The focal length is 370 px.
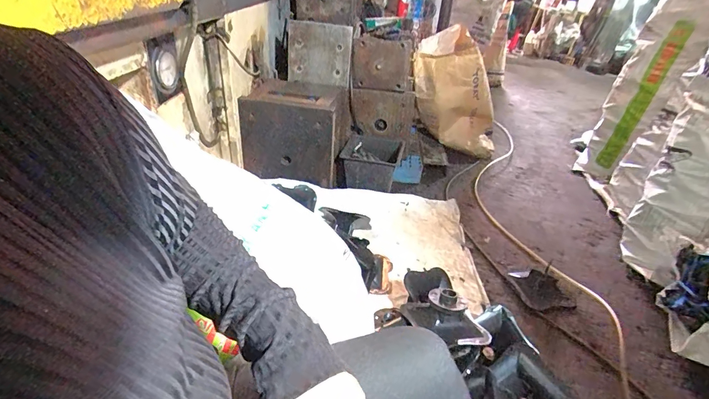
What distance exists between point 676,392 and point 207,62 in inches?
67.07

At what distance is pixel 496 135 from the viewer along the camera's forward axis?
97.46 inches

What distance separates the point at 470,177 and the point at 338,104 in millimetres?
772

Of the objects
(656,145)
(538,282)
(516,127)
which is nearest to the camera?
(538,282)

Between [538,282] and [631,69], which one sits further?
[631,69]

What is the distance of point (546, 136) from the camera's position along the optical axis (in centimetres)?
256.3

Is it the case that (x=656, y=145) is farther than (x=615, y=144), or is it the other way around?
(x=615, y=144)

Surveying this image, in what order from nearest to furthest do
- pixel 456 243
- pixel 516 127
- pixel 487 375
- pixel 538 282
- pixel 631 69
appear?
pixel 487 375
pixel 538 282
pixel 456 243
pixel 631 69
pixel 516 127

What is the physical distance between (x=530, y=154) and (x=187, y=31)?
1.942 metres

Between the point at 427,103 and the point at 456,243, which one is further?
the point at 427,103

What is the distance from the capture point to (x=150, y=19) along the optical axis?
2.732 feet

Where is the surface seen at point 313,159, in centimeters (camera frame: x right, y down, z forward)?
(-15.8, -15.4, 142.5)

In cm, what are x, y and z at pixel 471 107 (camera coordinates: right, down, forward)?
(62.4, -48.8, 199.2)

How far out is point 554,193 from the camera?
5.945 ft

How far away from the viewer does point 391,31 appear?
1.671 meters

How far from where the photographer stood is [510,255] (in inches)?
54.77

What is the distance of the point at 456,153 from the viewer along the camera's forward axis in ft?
6.821

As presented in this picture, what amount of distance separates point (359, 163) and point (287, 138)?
0.302 meters

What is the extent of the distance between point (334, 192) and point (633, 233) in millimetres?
1173

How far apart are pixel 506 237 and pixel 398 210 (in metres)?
0.446

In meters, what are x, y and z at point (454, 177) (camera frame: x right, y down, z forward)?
(0.489, -0.106, 1.824)

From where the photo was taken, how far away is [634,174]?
165.7cm

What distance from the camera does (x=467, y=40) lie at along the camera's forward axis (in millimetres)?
2042
